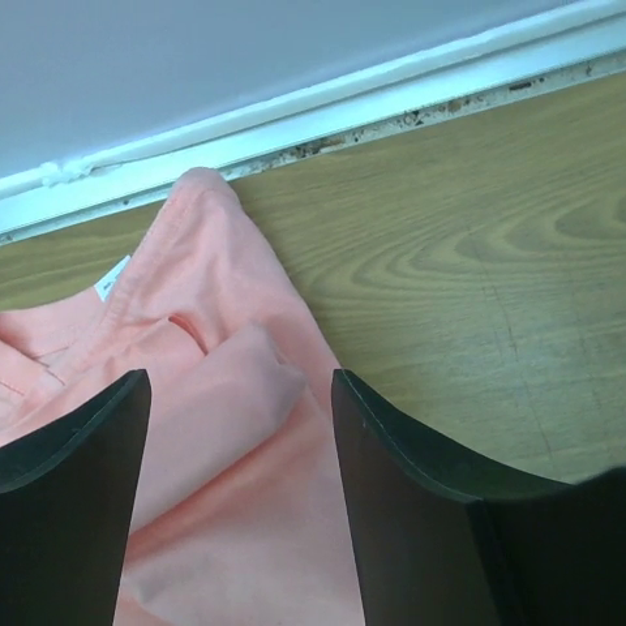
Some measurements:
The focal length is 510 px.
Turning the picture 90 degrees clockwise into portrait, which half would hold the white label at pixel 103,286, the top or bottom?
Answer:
top
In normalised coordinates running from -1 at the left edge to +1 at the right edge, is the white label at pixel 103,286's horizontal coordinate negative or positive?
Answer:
negative
